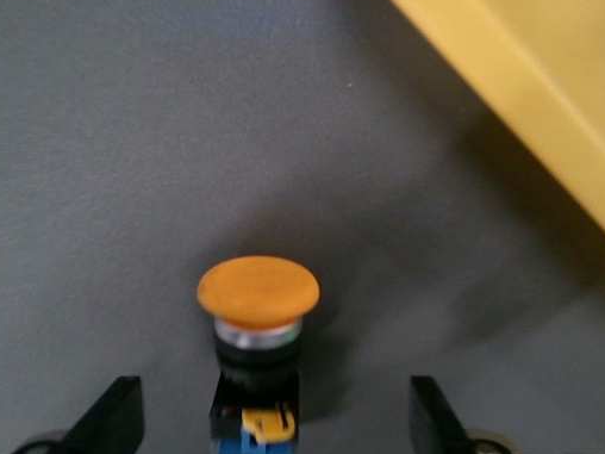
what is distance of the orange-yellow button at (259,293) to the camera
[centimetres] 14.3
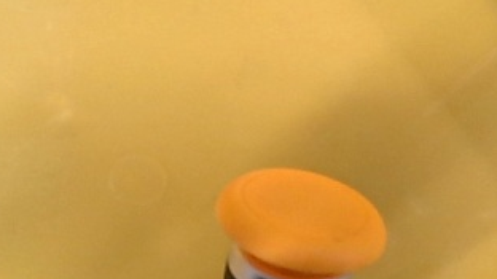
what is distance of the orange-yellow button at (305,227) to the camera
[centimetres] 13.6
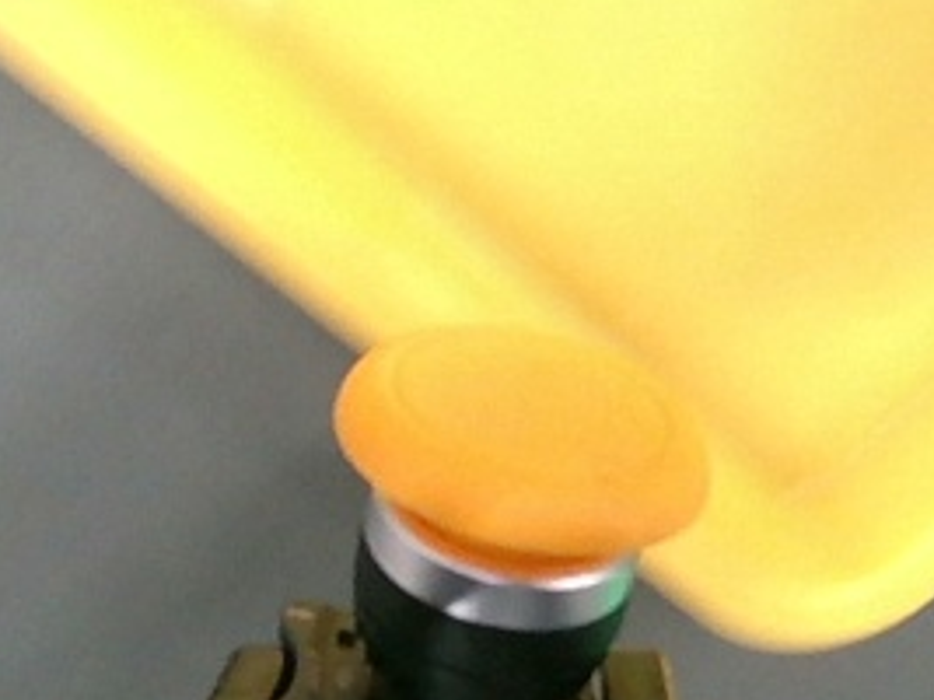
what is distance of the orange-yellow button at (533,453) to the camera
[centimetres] 13.6
